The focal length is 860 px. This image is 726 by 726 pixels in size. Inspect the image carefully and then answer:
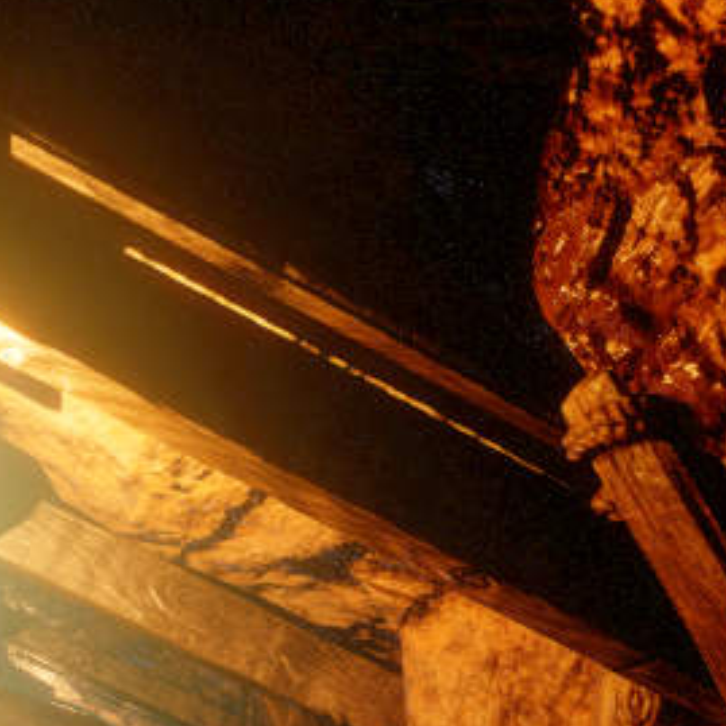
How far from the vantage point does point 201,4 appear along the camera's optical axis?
1598mm

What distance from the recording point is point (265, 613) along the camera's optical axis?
323cm

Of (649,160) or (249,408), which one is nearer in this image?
(649,160)

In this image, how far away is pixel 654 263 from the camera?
133 centimetres

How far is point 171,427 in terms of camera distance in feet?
5.64

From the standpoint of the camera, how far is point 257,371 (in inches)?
69.7

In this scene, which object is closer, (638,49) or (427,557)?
(638,49)

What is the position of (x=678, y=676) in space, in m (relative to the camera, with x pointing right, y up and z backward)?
(0.66, -0.67, -1.79)

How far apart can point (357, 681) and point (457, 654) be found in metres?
0.66

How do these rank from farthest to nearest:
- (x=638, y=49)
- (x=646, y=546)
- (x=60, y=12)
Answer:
1. (x=60, y=12)
2. (x=646, y=546)
3. (x=638, y=49)

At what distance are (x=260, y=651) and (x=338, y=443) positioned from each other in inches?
67.8

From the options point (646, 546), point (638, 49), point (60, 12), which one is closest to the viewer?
point (638, 49)

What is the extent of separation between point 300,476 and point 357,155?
612 mm

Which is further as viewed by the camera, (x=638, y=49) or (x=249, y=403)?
(x=249, y=403)

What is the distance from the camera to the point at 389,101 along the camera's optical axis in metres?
1.61

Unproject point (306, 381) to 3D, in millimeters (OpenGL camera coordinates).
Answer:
(-122, -52, -1798)

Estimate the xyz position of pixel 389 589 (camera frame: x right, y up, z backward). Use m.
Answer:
(0.09, -0.77, -2.82)

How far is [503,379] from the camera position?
156 cm

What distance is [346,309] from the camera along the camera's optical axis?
1.53m

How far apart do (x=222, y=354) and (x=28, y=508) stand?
5.79 ft

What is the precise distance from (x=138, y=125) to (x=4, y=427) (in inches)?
71.4

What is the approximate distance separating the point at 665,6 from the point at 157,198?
79 cm

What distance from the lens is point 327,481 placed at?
1.70 metres
